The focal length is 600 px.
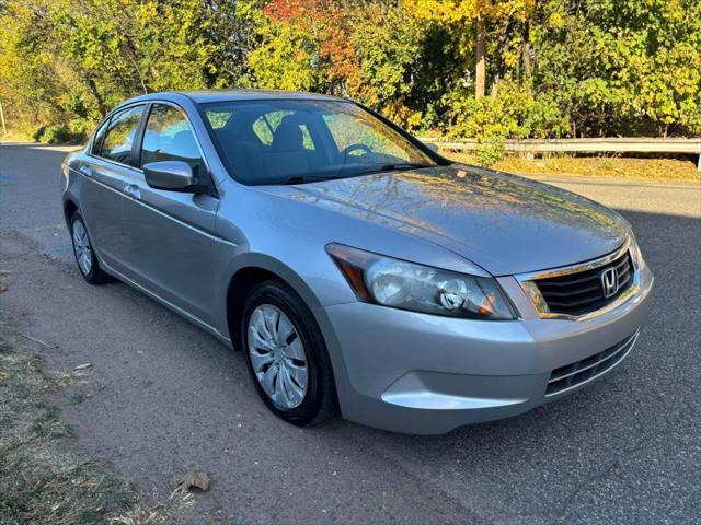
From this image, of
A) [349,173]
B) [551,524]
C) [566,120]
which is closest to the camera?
[551,524]

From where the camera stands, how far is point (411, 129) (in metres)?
15.8

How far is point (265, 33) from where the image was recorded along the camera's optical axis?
55.6 ft

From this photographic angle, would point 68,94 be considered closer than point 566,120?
No

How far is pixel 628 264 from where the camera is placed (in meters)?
2.98

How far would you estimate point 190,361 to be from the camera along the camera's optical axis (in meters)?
3.82

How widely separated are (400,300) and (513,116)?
10.8 meters

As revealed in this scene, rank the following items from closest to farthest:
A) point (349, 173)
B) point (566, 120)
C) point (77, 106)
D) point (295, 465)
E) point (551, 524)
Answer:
point (551, 524)
point (295, 465)
point (349, 173)
point (566, 120)
point (77, 106)

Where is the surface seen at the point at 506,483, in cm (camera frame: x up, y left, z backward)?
(-94, -66, -255)

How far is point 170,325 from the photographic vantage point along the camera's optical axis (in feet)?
14.5

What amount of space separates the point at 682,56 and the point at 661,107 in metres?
0.88

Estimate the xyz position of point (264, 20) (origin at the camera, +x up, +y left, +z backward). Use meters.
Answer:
(7.00, 2.48, -17.27)

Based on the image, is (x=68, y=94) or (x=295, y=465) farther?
(x=68, y=94)

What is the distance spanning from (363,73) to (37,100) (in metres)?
22.8

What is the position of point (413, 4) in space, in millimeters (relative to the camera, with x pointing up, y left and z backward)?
(4926, -1203, -11430)

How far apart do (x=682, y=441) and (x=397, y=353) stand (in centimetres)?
149

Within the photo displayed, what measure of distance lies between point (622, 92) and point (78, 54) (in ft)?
60.8

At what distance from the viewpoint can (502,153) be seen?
38.8ft

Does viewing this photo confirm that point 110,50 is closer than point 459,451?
No

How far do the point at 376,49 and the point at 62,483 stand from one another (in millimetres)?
13484

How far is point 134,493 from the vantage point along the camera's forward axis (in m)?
2.53

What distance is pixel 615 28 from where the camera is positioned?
34.7 ft

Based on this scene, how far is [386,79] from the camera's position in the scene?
47.9 feet
